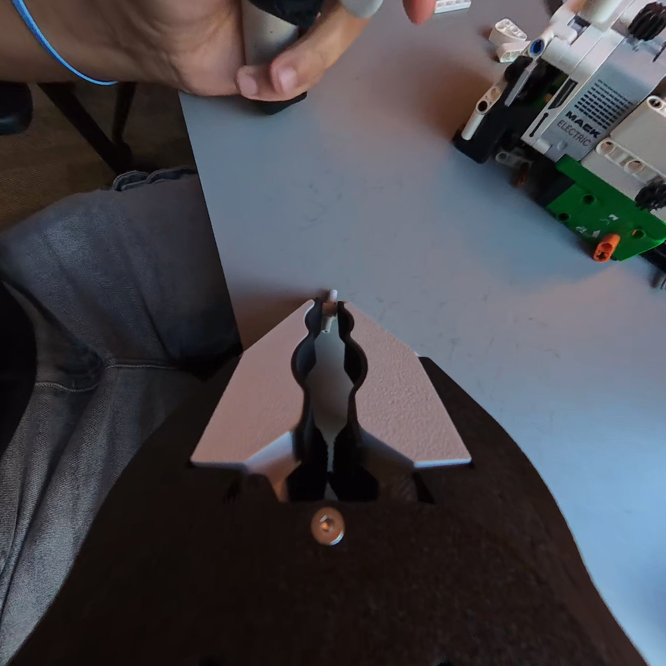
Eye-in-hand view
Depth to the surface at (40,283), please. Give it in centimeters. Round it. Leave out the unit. 27
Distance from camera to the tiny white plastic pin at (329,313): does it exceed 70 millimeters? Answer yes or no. Yes
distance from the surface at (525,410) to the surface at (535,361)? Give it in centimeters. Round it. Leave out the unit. 3
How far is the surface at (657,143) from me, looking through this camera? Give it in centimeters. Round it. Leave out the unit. 13
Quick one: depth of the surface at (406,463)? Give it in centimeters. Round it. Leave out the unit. 6
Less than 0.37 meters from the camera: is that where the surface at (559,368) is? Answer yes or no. Yes
